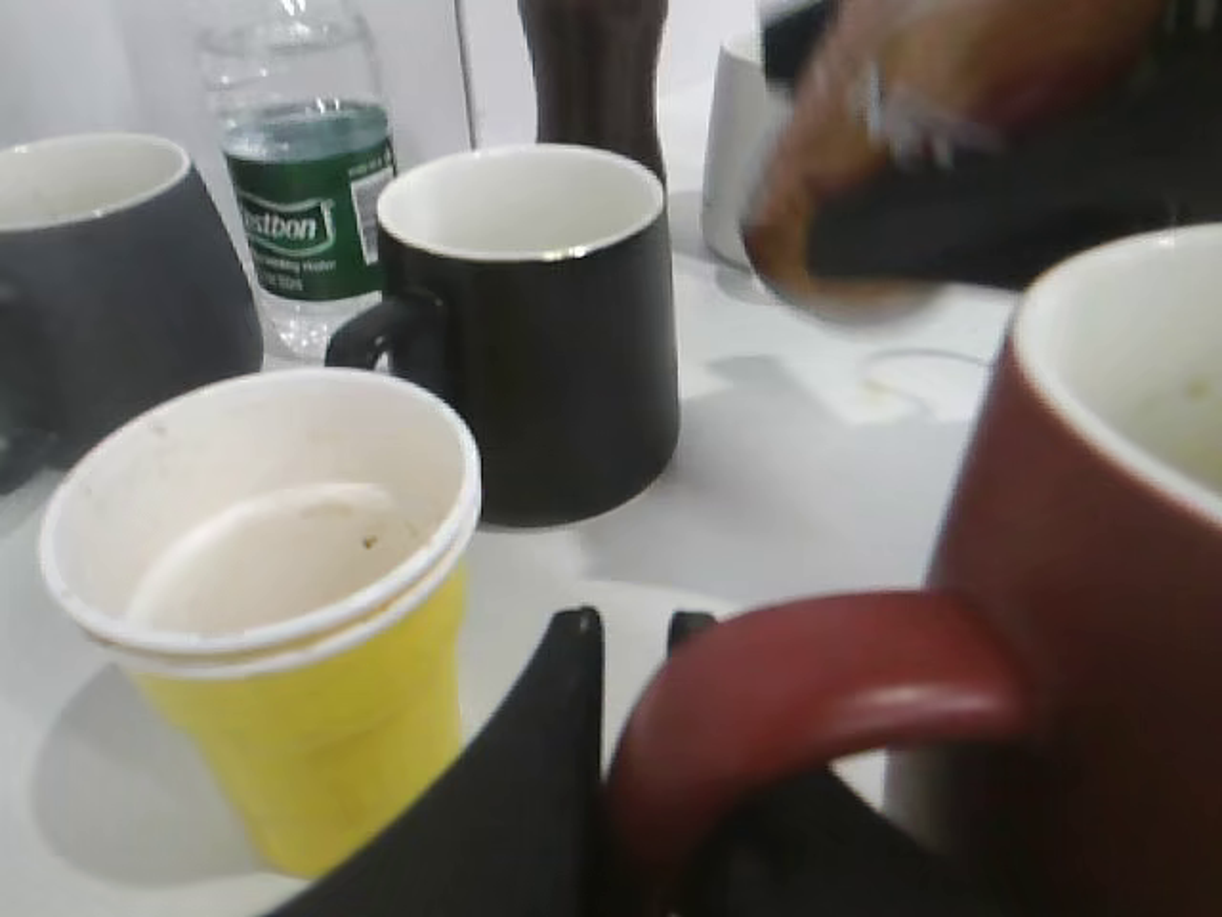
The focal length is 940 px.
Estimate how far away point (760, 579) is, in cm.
25.6
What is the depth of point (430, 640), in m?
0.16
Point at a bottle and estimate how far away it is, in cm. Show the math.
Position in the image: (291, 67)
Opposite edges: (233, 185), (392, 151)
Apparent size = sqrt((392 - 233)^2 + (185 - 151)^2) = 163 px
Real size: about 5.3 cm
Depth = focal length * real size / apparent size = 940 * 5.3 / 163 = 30.6 cm
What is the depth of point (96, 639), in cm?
14.0
